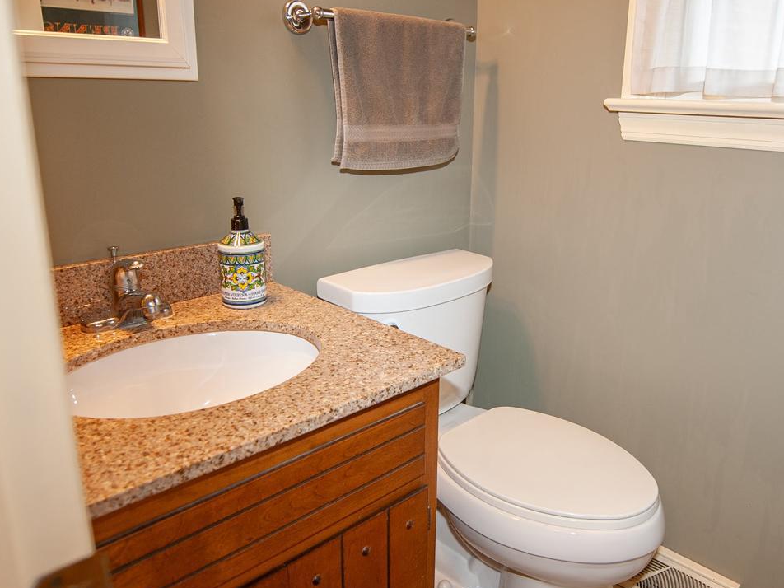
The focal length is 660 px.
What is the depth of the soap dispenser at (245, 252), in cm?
126.5
